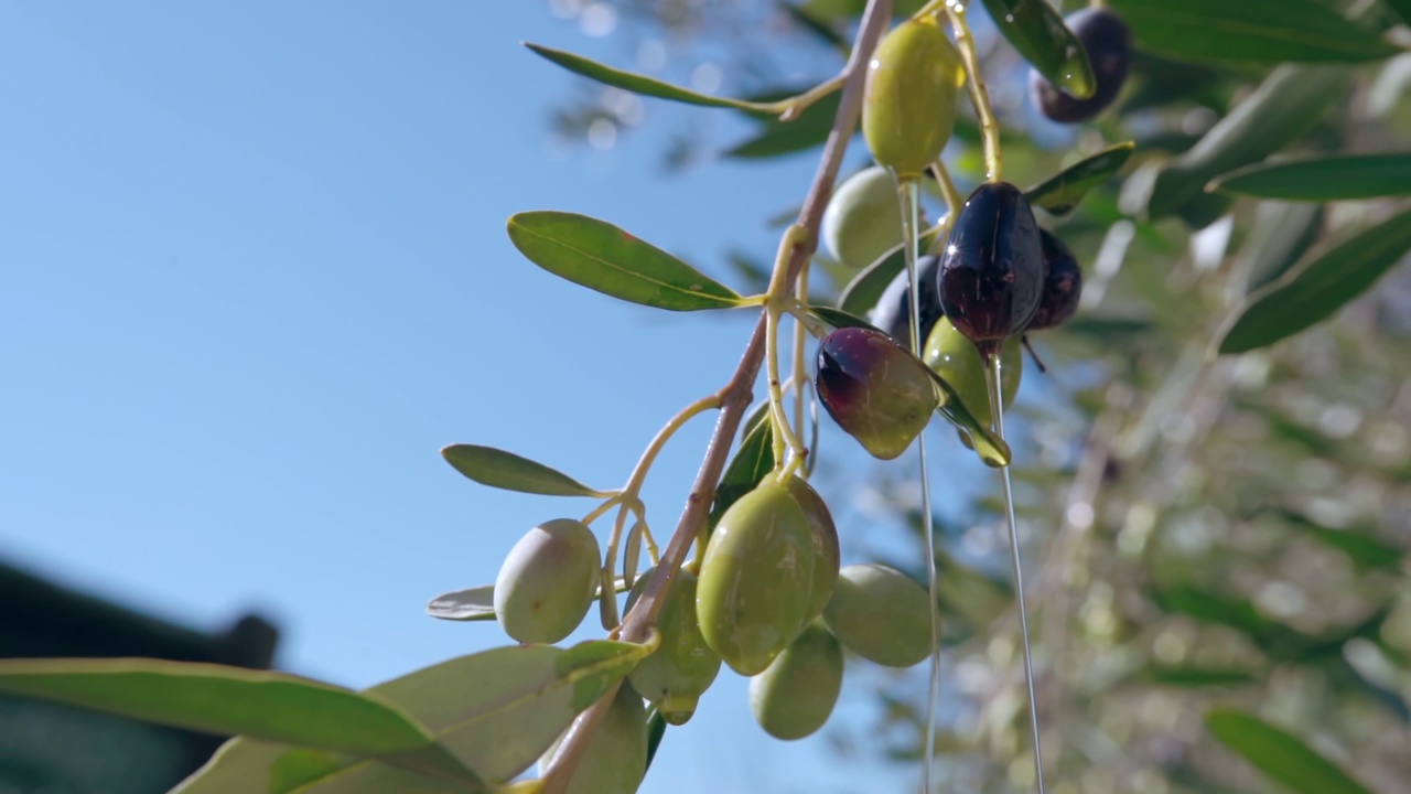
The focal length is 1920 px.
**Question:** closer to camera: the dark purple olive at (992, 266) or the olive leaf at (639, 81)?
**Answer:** The dark purple olive is nearer.

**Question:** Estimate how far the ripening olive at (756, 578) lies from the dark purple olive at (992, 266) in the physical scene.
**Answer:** I get 0.047 m.

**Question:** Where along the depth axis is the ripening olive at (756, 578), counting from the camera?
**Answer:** Somewhere near 0.214 m.

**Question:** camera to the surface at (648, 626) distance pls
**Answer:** That's 0.219 m.

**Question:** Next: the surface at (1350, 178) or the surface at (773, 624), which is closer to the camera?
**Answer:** The surface at (773, 624) is in front.

